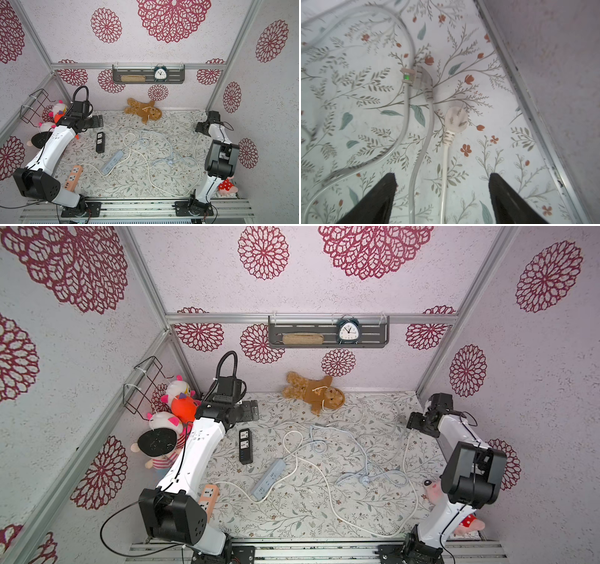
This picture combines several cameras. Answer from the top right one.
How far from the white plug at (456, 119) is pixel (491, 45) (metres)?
0.133 metres
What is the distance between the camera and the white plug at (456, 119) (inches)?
6.9 inches
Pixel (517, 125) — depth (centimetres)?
20.0 centimetres
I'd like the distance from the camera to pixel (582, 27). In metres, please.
0.141 metres
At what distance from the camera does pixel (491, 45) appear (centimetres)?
21.1 centimetres
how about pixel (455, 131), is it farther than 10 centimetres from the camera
yes
